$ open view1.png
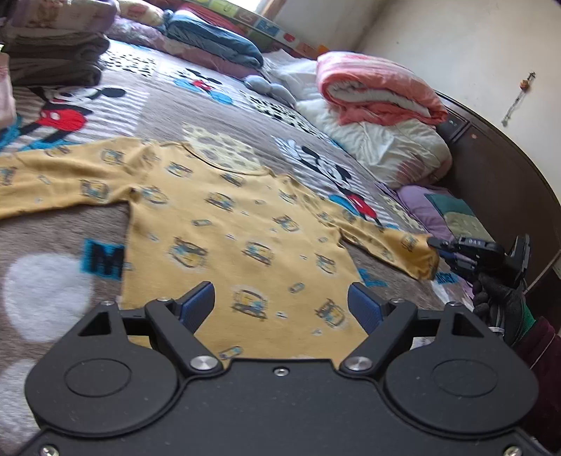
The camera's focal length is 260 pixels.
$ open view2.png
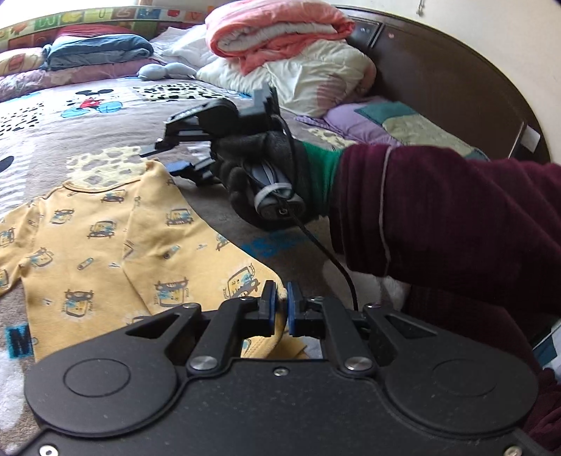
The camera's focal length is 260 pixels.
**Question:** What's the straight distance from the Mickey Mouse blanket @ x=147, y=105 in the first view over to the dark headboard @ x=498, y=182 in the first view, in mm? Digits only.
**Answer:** 1252

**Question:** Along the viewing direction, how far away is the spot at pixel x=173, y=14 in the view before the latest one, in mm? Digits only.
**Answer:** 891

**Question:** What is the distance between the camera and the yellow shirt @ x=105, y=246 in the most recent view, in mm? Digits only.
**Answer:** 224

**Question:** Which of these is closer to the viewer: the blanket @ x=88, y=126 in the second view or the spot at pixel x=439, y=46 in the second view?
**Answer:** blanket @ x=88, y=126 in the second view

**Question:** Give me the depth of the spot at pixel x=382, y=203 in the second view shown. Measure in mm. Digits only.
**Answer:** 206

